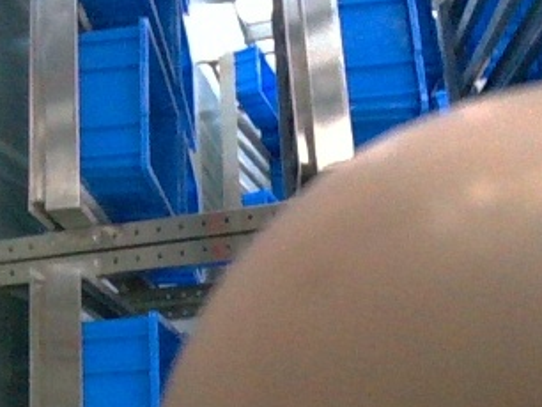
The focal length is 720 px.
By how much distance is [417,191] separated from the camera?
0.070 metres

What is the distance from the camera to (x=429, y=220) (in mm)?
67

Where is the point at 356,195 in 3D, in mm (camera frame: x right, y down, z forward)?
(8, -1, 73)

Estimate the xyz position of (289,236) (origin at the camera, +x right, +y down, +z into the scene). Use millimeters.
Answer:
(2, 4, 75)

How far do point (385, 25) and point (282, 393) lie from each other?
1461mm

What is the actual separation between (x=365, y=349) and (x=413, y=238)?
0.012m

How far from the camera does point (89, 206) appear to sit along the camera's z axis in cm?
151.1

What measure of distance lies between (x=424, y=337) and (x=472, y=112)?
0.094 feet

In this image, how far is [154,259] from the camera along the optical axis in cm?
150.8

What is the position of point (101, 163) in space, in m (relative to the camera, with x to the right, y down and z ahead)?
(-0.352, -0.081, 1.490)

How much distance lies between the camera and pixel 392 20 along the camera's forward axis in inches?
57.76

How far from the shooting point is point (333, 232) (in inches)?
2.78

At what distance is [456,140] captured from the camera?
74 mm

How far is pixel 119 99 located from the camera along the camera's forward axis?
1540 mm

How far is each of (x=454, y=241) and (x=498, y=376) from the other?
0.013 metres

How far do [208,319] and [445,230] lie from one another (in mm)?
29

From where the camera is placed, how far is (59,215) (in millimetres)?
1464
